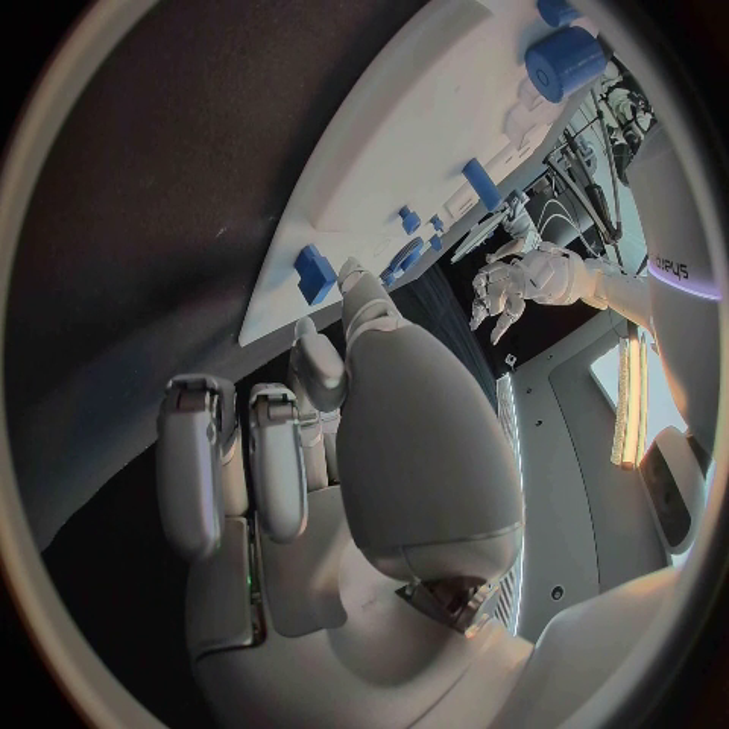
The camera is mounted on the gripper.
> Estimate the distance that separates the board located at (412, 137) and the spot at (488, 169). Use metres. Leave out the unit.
0.208
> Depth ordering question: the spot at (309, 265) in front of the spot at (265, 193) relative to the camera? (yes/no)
no
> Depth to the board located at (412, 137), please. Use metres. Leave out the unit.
0.067
